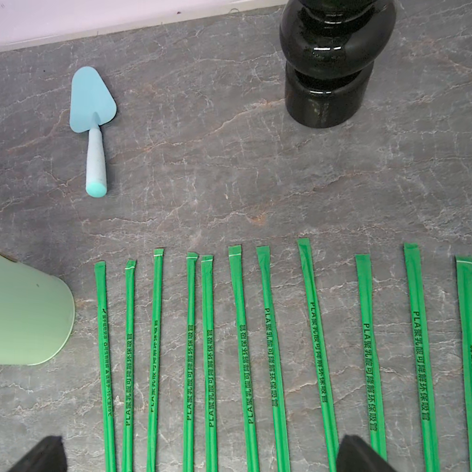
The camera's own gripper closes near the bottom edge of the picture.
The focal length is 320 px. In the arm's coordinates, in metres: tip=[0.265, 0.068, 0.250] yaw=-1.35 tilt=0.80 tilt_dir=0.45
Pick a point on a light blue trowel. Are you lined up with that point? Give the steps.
Light blue trowel: pixel (93, 133)
Going straight down, the gripper lands at: (252, 408)
Gap right in the image: about -0.203 m
Gap up in the image: about 0.326 m
Image right, in the arm's axes = (cos(yaw), sin(yaw)) = (cos(-1.35), sin(-1.35)) = (0.219, -0.976)
Image up, in the arm's axes = (-sin(yaw), cos(yaw)) = (0.976, 0.219)
Move = gap right * image right + gap up * image up = -0.203 * (0.219, -0.976) + 0.326 * (0.976, 0.219) = (0.274, 0.270) m
Target = tip + move = (0.265, 0.068) + (0.274, 0.270) = (0.539, 0.338) m
Length of the move = sqrt(0.274^2 + 0.270^2) = 0.385 m
Lined up (within 0.02 m)? 0.385 >= 0.02, so no
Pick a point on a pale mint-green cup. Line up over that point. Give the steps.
Pale mint-green cup: pixel (7, 319)
Going straight down, the gripper lands at: (252, 408)
Gap right in the image: about -0.222 m
Gap up in the image: about 0.073 m
Image right, in the arm's axes = (cos(yaw), sin(yaw)) = (cos(-1.35), sin(-1.35)) = (0.219, -0.976)
Image up, in the arm's axes = (-sin(yaw), cos(yaw)) = (0.976, 0.219)
Move = gap right * image right + gap up * image up = -0.222 * (0.219, -0.976) + 0.073 * (0.976, 0.219) = (0.023, 0.233) m
Target = tip + move = (0.265, 0.068) + (0.023, 0.233) = (0.288, 0.301) m
Length of the move = sqrt(0.023^2 + 0.233^2) = 0.234 m
Lined up before the move (within 0.02 m)? 0.234 >= 0.02, so no
